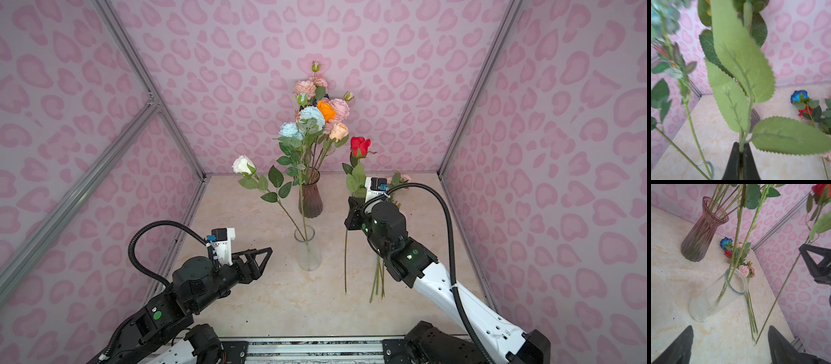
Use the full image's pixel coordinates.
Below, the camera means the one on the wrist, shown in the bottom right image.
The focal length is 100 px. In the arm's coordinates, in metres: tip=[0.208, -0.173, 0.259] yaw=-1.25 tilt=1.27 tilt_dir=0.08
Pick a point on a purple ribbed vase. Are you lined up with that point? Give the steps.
Purple ribbed vase: pixel (701, 233)
Where the gripper would land if lowered vertically: (664, 355)
Offset right in the image ≈ -0.029 m (measured parallel to the ground, though from here the point appears right of the landing spot)
Offset up in the image ≈ 0.308 m
Image right, in the arm's axes = (cos(yaw), sin(yaw)) = (cos(-1.25), sin(-1.25)) = (0.315, -0.949)
Image up, in the arm's axes = (-sin(yaw), cos(yaw)) = (0.949, 0.315)
Move = offset right × image right + offset up × image up = -0.029 × (0.315, -0.949) + 0.308 × (0.949, 0.315) = (0.283, 0.125) m
Goal = tip + move = (0.208, -0.173) + (0.283, 0.125) = (0.491, -0.048) m
Length of the move = √(0.283² + 0.125²) = 0.309 m
Lined up (within 0.02 m)? 0.309 ≥ 0.02, so no
